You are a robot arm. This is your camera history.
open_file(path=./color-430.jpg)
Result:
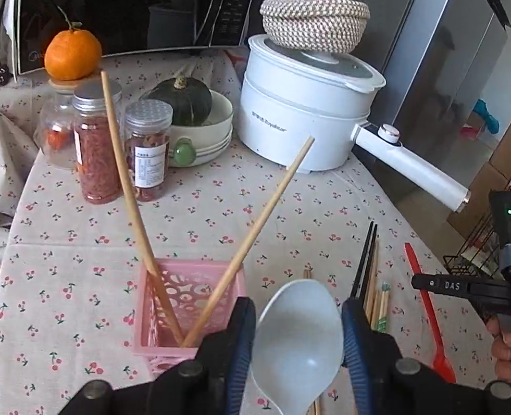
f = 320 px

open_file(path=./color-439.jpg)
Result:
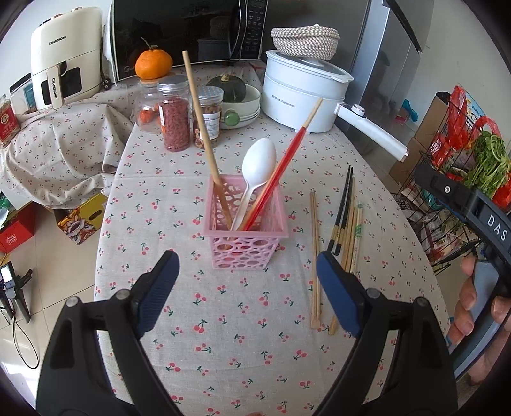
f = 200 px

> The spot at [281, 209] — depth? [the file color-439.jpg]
19.1 cm
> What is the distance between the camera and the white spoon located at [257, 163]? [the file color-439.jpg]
19.6 cm
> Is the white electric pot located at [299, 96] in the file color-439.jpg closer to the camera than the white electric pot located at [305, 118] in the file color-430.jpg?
Yes
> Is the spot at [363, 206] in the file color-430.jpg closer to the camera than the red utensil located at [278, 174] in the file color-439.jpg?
No
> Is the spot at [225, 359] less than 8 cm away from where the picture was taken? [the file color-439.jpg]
No
